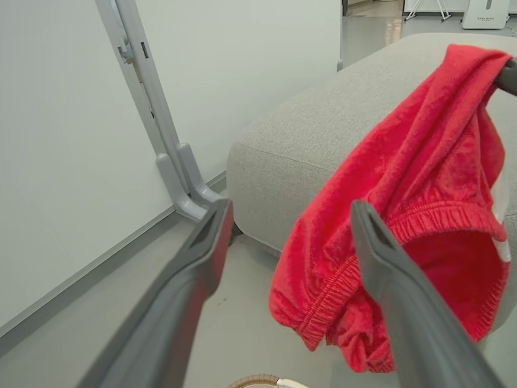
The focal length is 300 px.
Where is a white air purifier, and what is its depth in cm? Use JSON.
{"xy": [486, 15], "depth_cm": 265.9}
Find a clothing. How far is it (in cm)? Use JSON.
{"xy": [421, 168], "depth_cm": 16.7}
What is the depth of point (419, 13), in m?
3.38
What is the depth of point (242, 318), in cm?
63.4
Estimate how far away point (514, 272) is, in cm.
36.9
